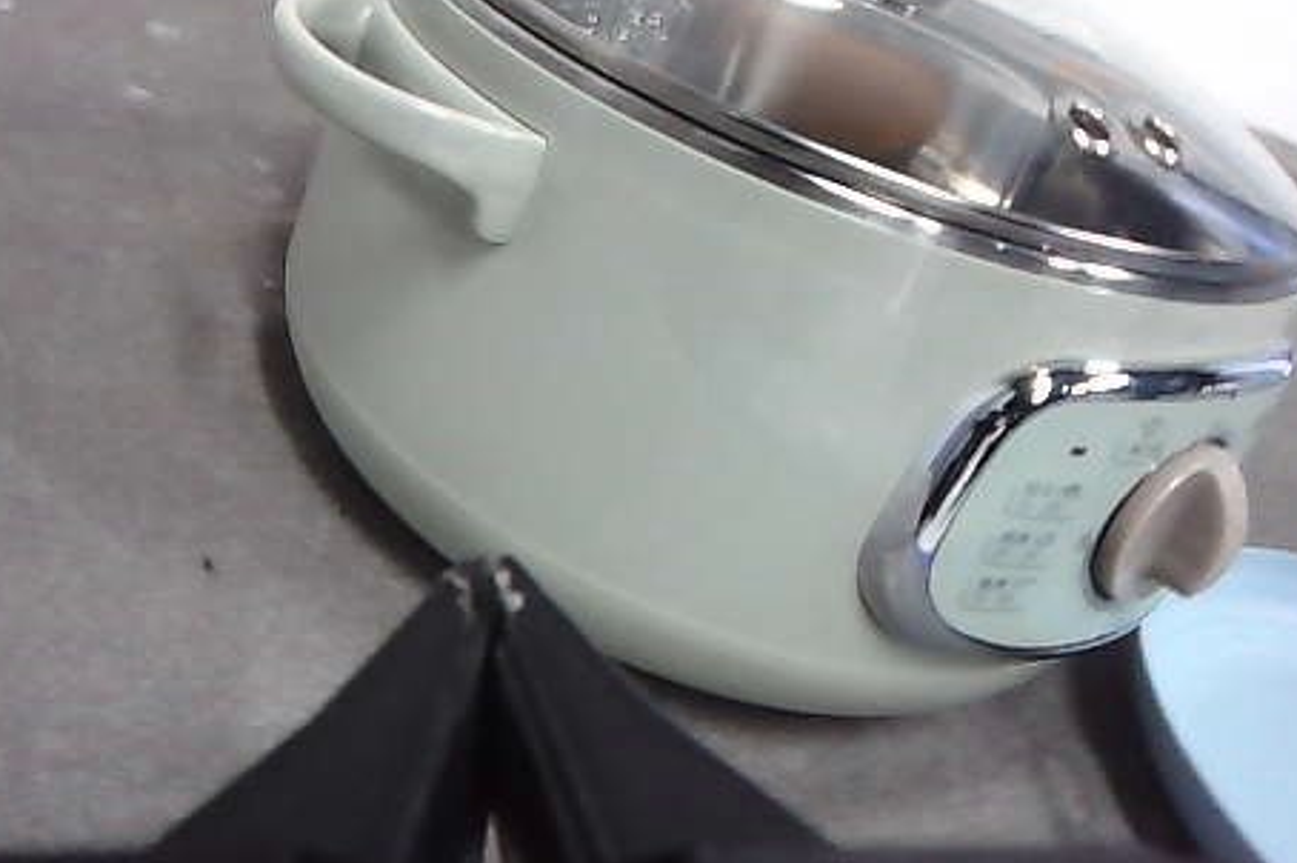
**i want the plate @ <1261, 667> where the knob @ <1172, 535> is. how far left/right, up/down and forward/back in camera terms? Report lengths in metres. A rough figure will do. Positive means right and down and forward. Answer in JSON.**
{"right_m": -0.09, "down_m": -0.06, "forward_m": -0.12}

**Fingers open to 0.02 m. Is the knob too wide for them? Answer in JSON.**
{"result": true}

